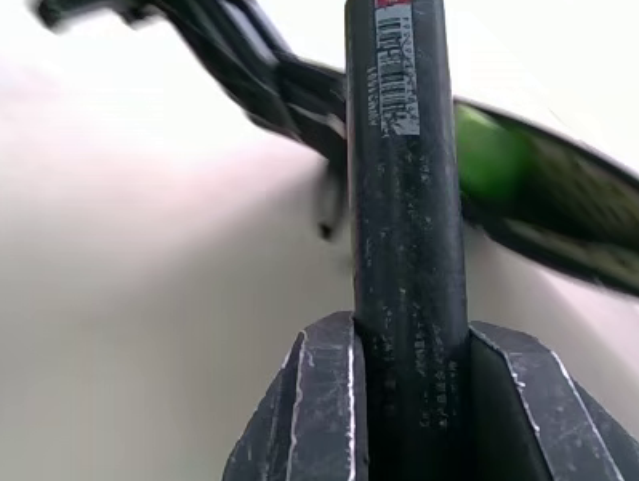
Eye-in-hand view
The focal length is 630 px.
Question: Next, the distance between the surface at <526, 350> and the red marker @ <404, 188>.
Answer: 32 millimeters

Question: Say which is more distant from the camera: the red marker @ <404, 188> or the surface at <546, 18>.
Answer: the surface at <546, 18>

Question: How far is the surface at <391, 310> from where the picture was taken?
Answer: 89 millimeters

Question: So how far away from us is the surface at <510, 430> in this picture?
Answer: 67 millimeters

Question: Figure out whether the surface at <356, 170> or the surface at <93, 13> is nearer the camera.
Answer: the surface at <356, 170>

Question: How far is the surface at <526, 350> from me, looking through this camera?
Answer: 78 millimeters

